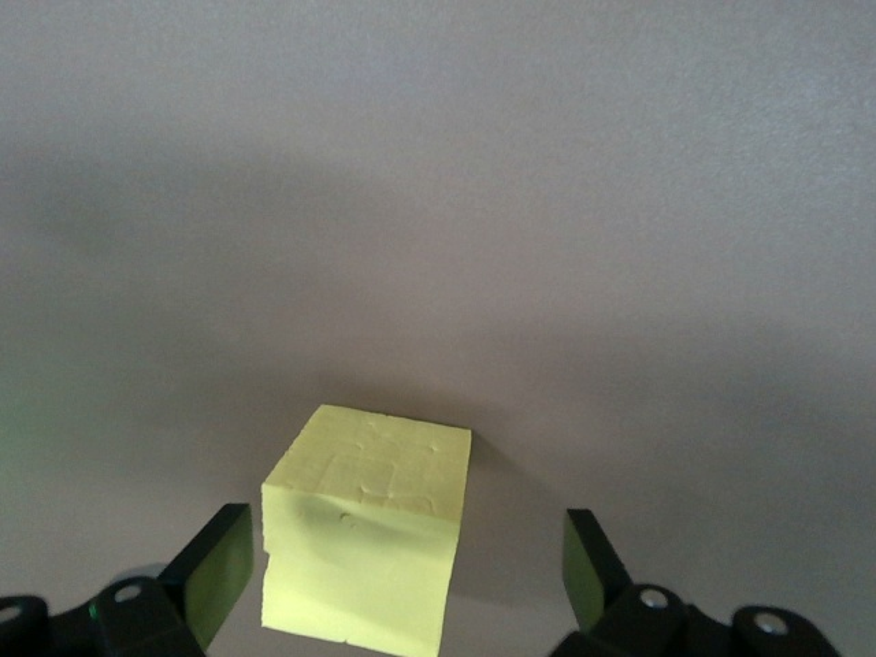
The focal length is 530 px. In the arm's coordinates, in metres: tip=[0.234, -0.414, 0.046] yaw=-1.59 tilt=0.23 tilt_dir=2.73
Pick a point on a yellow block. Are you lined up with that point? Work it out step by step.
Yellow block: pixel (363, 496)
Spot straight below the gripper: (409, 534)
Gap right in the image ≈ -0.014 m
Gap up in the image ≈ 0.011 m
Image right, in the arm's axes = (cos(yaw), sin(yaw)) = (cos(-1.59), sin(-1.59)) = (-0.019, -1.000)
Image up, in the arm's axes = (-sin(yaw), cos(yaw)) = (1.000, -0.019)
Move = gap right × image right + gap up × image up = -0.014 × (-0.019, -1.000) + 0.011 × (1.000, -0.019) = (0.011, 0.014) m
Goal = tip + move = (0.234, -0.414) + (0.011, 0.014) = (0.245, -0.400) m
Distance to move = √(0.011² + 0.014²) = 0.018 m
Lined up (within 0.02 m)? 0.018 < 0.02, so yes
